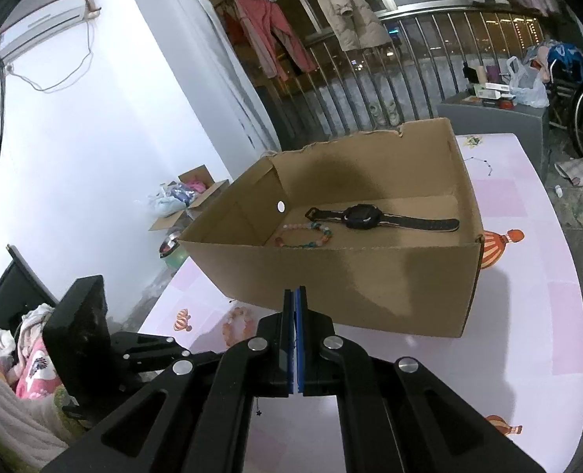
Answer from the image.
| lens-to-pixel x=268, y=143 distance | 1.46 m. |
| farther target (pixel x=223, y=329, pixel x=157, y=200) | Pixel x=157, y=200. |
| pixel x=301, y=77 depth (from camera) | 1.99 m. |
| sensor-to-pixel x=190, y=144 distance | 1.31 m. |
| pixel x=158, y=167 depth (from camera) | 1.48 m. |
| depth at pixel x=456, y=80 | 1.33 m. |
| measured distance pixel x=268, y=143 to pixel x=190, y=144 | 0.49 m. |
